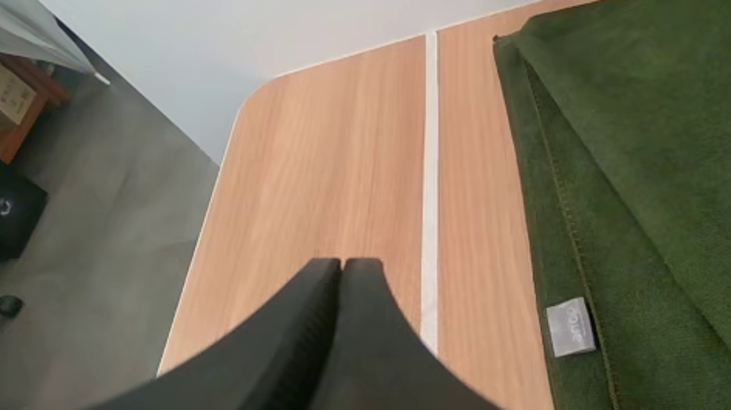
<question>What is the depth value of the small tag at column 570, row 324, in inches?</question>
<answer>I'd say 14 in.</answer>
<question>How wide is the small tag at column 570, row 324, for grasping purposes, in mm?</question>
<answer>The small tag at column 570, row 324: about 26 mm.</answer>
